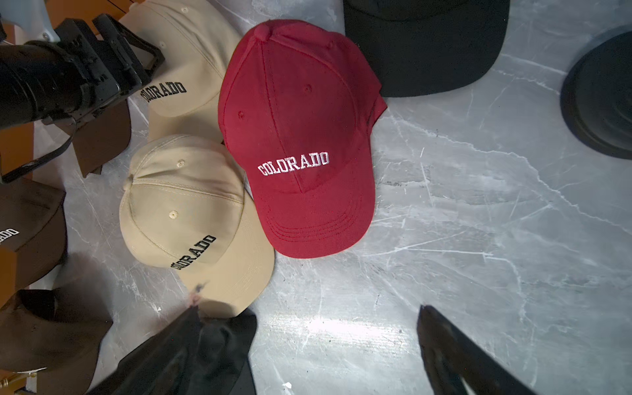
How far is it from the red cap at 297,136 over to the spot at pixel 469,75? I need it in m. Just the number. 0.205
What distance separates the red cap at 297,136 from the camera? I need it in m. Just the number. 0.217
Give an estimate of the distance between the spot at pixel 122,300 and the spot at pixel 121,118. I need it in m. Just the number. 0.318
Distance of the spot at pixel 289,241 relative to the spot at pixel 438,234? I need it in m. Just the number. 0.179
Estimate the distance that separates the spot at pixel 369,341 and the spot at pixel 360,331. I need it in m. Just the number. 0.014
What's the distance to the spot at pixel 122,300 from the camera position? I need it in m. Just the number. 0.412
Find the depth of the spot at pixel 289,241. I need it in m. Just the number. 0.276
